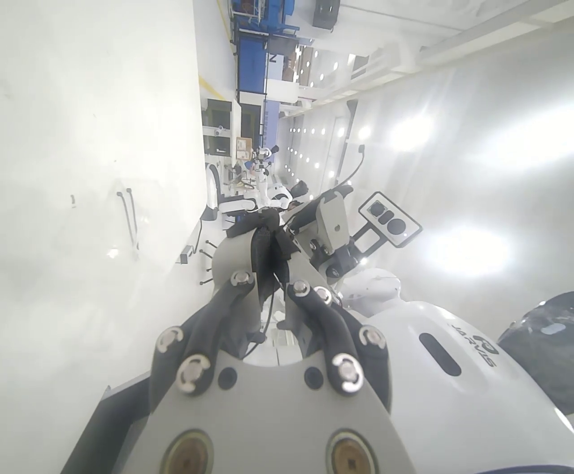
**Question:** How far away does the surface at (258,456) sit from the point where this was shot, in centimetres? Just the number.
**Answer:** 4.6

**Question:** The surface at (145,225) is how far from the camera, in centimetres? Just the number.
**Answer:** 30.5

**Question:** Are the camera and the surface at (256,41) separated by more than 660 cm? (yes/no)
**Answer:** No

**Question:** Depth ordering question: the surface at (394,138) in front of the surface at (501,16) relative to the camera? (yes/no)
**Answer:** No

**Question:** Camera distance of the surface at (422,439), in centimetres? Just the number.
**Answer:** 27.2

**Question:** What's the distance from my viewpoint to the surface at (468,391), in centimetres? Just the number.
**Answer:** 28.1

**Question:** distance the surface at (258,456) and the surface at (145,225)
Report lengths in centimetres. Just the number.
**Answer:** 33.1

